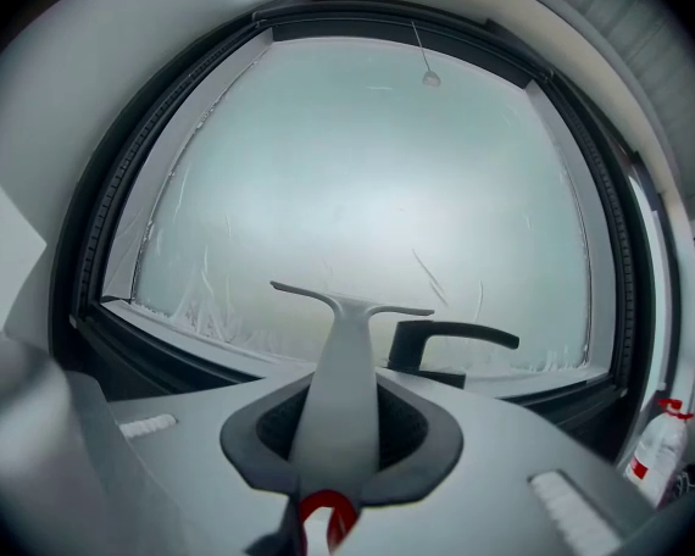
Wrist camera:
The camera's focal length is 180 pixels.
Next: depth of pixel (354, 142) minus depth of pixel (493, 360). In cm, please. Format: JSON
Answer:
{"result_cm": 6}
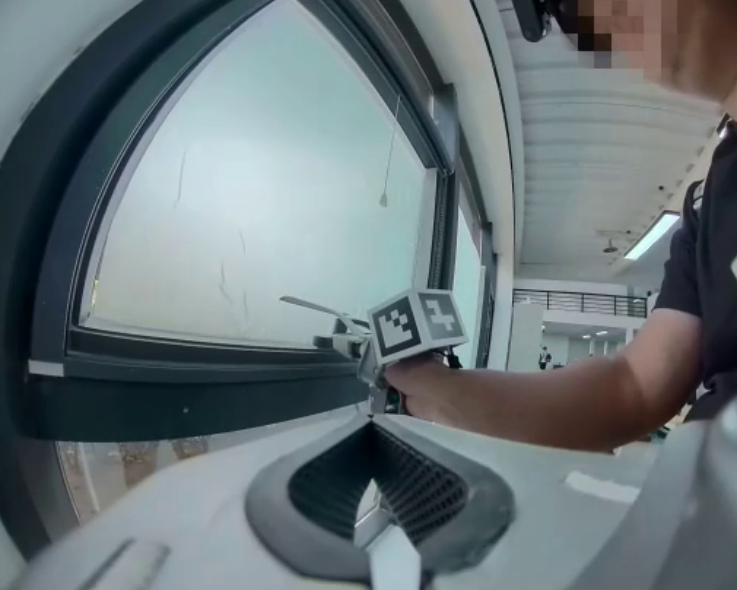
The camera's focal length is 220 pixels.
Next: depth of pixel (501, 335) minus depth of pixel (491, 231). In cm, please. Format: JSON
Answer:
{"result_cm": 44}
